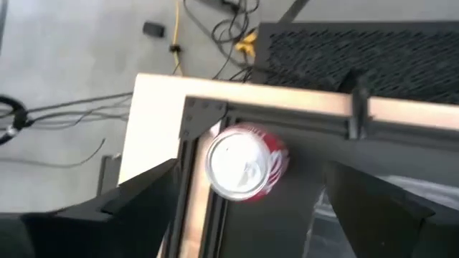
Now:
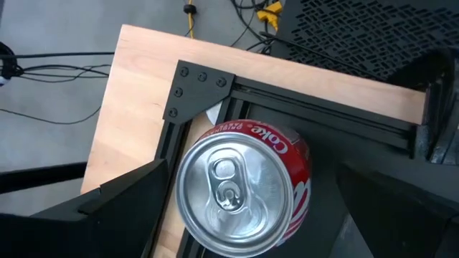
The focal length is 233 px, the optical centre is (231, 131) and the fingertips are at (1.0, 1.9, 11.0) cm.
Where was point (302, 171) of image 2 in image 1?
[275, 146]
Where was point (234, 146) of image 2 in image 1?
[236, 137]
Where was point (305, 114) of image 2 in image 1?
[279, 120]
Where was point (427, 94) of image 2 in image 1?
[352, 97]
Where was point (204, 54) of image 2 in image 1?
[204, 89]
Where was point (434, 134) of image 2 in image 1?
[358, 121]
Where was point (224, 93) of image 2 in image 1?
[221, 114]
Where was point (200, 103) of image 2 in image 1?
[205, 123]
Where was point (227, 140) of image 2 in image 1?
[231, 135]
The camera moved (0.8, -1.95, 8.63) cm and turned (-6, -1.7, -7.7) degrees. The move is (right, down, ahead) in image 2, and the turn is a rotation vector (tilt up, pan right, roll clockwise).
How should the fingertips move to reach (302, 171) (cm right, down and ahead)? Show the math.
Match in image 1: (275, 146)
Lens distortion: small
Without the rotation = (275, 146) rotated by (6, 1.7, 7.7) degrees = (281, 128)
Parallax in y = 128 - 171 = -43 px
Pixels from centre = 128 - 131 = -3 px
Depth = (focal length * move down - pixels from centre * move ahead) / parallax = (233 * (-1.95) - (-3) * 8.63) / (-43) = (-454.35 - (-25.89)) / (-43) = -428.46 / (-43) = 10.0 cm
Right of the camera = (x - centre x) * depth / focal length = (302 - 231) * 10.0 / 233 = 3.0 cm
Down from the camera = (y - centre y) * depth / focal length = (171 - 131) * 10.0 / 233 = 1.7 cm
From the fingertips = (right, down, depth) - fingertips = (3.0, 1.7, 10.0) - (1.0, 1.9, 11.0) = (2.0, -0.2, -1.0) cm
Between the fingers? maybe
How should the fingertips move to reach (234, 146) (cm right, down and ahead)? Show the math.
Match in image 1: (236, 137)
Lens distortion: small
Without the rotation = (236, 137) rotated by (6, 1.7, 7.7) degrees = (244, 114)
Parallax in y = 114 - 146 = -32 px
Pixels from centre = 114 - 131 = -17 px
Depth = (focal length * move down - pixels from centre * move ahead) / parallax = (233 * (-1.95) - (-17) * 8.63) / (-32) = (-454.35 - (-146.71)) / (-32) = -307.64 / (-32) = 9.6 cm
Right of the camera = (x - centre x) * depth / focal length = (234 - 231) * 9.6 / 233 = 0.1 cm
Down from the camera = (y - centre y) * depth / focal length = (146 - 131) * 9.6 / 233 = 0.6 cm
From the fingertips = (right, down, depth) - fingertips = (0.1, 0.6, 9.6) - (1.0, 1.9, 11.0) = (-0.9, -1.3, -1.4) cm
Between the fingers? maybe
